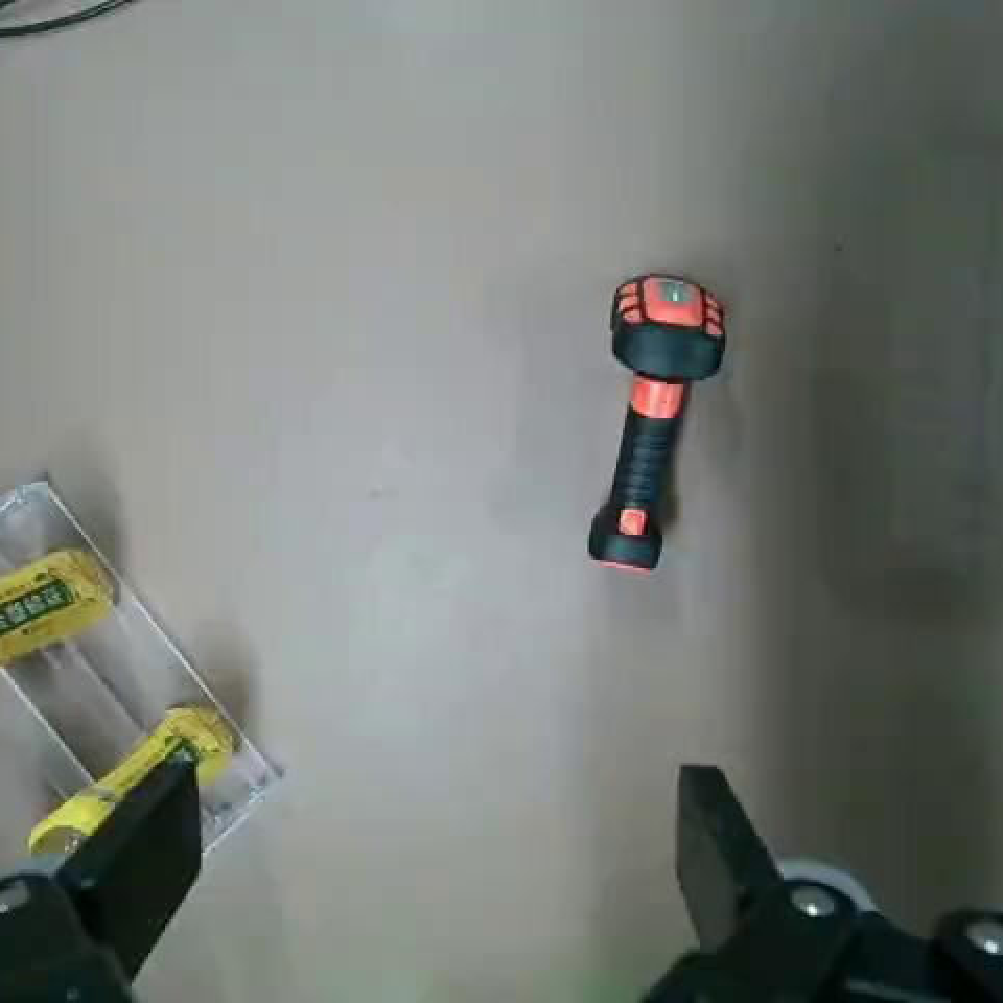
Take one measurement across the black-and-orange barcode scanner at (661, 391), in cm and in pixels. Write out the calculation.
Physical size ~ 18.5 cm
Edge pixels: (644, 568), (673, 279)
Size in pixels = sqrt((673 - 644)**2 + (568 - 279)**2) = 290 px
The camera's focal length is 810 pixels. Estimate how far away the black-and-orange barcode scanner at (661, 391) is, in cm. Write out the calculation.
Distance = focal length * physical size / size in pixels = 810 * 18.5 / 290 = 51.7 cm
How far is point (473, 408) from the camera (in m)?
0.596
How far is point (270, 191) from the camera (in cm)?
58.6
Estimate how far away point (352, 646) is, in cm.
63.9
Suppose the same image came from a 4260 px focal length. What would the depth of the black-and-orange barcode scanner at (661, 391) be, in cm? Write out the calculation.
Distance = focal length * physical size / size in pixels = 4260 * 18.5 / 290 = 271.8 cm
